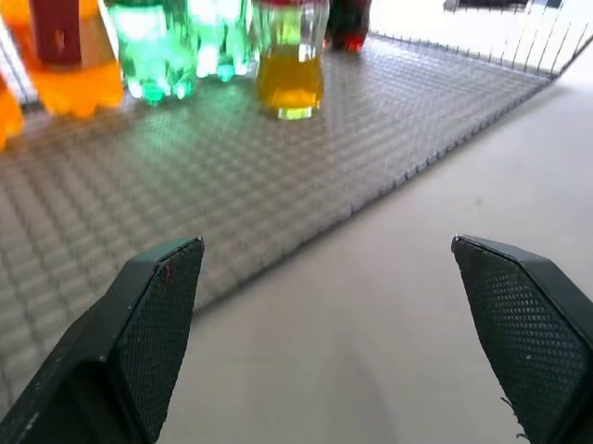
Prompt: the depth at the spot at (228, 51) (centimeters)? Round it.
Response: 30 centimeters.

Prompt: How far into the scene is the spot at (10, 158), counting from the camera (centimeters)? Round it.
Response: 23 centimeters.

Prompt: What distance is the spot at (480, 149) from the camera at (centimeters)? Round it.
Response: 25 centimeters.

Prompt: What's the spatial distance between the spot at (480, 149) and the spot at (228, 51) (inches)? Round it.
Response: 8 inches.

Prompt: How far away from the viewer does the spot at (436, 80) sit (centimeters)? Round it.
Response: 34 centimeters.

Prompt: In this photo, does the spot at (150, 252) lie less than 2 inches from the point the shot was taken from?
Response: No.

